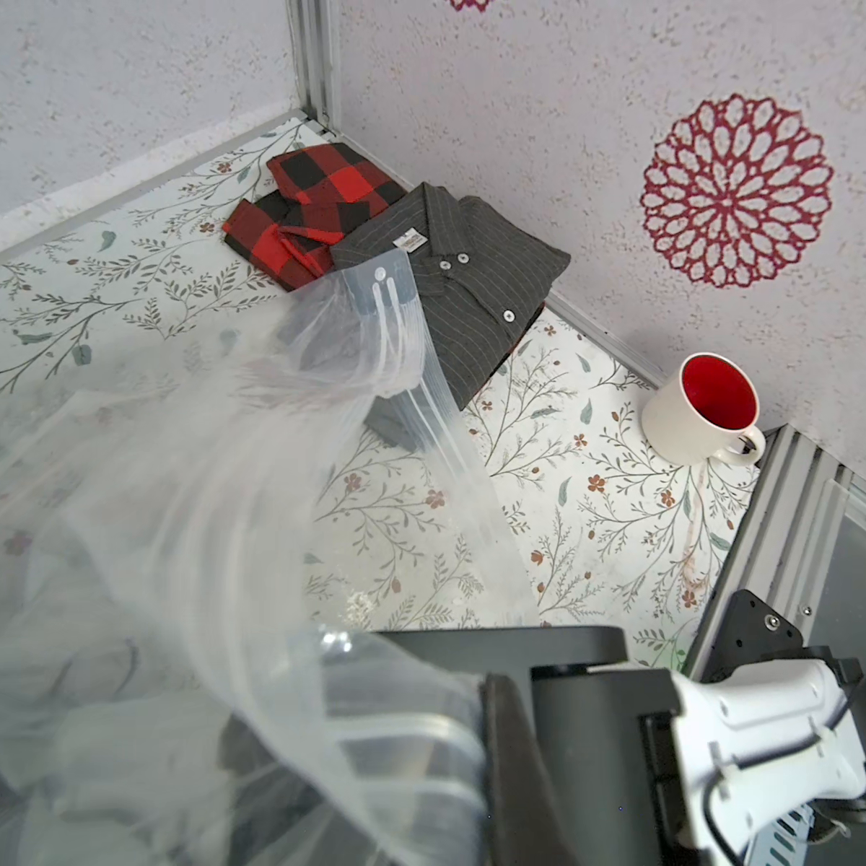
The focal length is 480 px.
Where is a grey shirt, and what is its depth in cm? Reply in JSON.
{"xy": [488, 268], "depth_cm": 51.6}
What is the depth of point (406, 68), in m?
0.575
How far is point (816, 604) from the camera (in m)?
0.485
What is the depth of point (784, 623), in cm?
46.0
